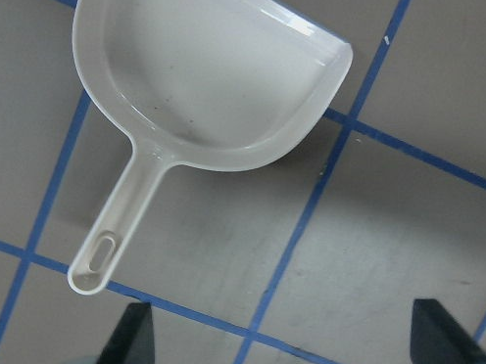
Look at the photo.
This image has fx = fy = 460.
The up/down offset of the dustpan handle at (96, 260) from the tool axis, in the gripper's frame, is 6 centimeters down.
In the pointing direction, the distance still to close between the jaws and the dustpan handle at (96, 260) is 21 centimeters.
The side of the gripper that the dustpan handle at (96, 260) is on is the left.
